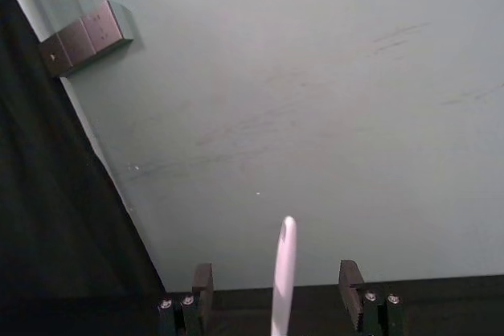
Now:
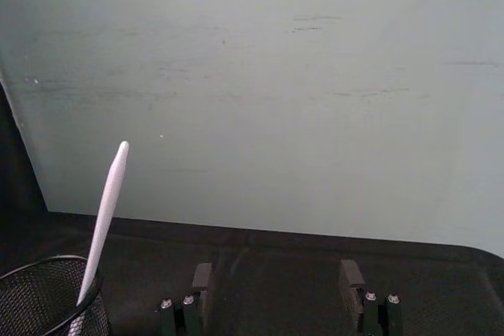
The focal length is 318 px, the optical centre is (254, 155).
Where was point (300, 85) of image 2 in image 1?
[396, 106]
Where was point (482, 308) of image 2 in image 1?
out of view
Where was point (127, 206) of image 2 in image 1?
[237, 271]
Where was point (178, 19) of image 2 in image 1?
[253, 76]
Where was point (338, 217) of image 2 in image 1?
[481, 243]
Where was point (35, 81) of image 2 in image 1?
[136, 168]
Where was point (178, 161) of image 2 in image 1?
[280, 215]
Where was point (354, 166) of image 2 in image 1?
[487, 179]
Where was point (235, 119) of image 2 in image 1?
[332, 158]
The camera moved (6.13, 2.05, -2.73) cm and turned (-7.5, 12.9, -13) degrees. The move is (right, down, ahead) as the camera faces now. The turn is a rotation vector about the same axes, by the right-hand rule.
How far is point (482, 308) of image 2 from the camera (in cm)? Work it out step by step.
In image 1: out of view, so can't triangulate
Estimated depth: about 32.3 cm
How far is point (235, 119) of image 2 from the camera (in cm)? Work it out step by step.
In image 1: (332, 158)
Lens distortion: small
With the camera's turn undone = (332, 158) rotated by (7.5, -12.9, 13) degrees = (262, 126)
Disparity in x = 262 - 235 = 27 px
Pixels from centre = 262 - 254 = 8 px
Depth = (focal length * move right - pixels from centre * move ahead) / disparity = (318 * 6.13 - 8 * (-2.73)) / 27 = (1949.34 - (-21.84)) / 27 = 1971.18 / 27 = 73.0 cm
